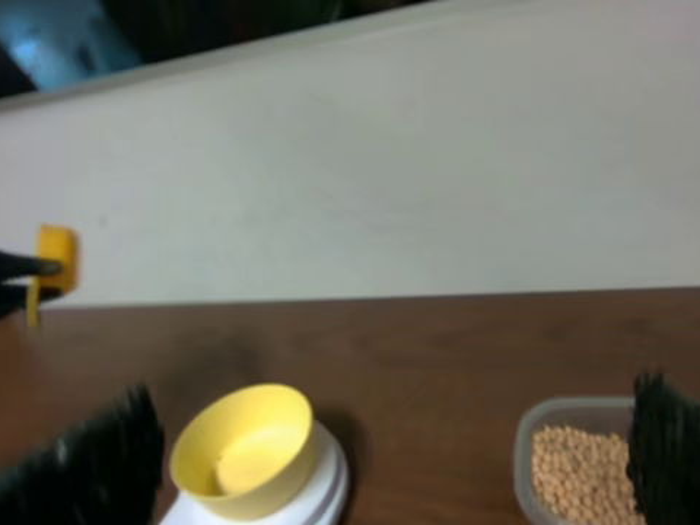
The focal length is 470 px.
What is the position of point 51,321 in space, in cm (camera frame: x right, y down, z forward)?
(-56.9, 11.3, 94.9)

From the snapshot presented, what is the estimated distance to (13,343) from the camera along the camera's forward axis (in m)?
0.904

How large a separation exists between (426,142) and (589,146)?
0.190 m

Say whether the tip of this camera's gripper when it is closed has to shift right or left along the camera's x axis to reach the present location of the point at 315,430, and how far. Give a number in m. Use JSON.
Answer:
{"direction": "left", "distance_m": 0.038}

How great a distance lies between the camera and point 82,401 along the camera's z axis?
2.188ft

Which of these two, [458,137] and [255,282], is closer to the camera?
[458,137]

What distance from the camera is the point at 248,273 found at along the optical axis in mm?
771

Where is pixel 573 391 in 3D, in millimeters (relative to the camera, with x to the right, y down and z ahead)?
(218, 126, 444)

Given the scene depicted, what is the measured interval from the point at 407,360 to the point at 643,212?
1.083ft

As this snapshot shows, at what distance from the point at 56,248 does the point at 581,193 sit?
0.541 m

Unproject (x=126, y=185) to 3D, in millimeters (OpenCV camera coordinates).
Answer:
(-346, -119, 761)

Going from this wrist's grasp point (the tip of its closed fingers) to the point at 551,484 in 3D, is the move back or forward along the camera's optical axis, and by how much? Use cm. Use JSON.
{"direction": "forward", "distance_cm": 20.0}

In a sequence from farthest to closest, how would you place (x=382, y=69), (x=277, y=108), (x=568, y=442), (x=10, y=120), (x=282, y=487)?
(x=10, y=120)
(x=277, y=108)
(x=382, y=69)
(x=282, y=487)
(x=568, y=442)

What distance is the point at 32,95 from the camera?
78.9 cm

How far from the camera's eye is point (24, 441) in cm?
62.2

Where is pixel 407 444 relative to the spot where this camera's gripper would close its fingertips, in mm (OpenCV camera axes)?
(48, 138, 352)

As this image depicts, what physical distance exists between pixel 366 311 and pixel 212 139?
32.4 centimetres

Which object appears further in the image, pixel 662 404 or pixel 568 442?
pixel 568 442

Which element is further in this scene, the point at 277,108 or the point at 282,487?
the point at 277,108

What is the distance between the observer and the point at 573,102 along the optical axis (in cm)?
50.5

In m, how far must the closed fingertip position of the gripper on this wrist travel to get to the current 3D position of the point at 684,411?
0.054

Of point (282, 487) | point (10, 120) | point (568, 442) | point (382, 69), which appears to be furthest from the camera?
point (10, 120)

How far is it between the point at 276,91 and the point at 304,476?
0.456 m

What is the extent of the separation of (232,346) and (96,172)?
35.5 centimetres

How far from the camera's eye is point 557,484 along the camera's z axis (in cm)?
29.4

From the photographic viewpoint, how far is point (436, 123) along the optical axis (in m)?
0.566

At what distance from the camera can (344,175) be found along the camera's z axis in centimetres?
63.7
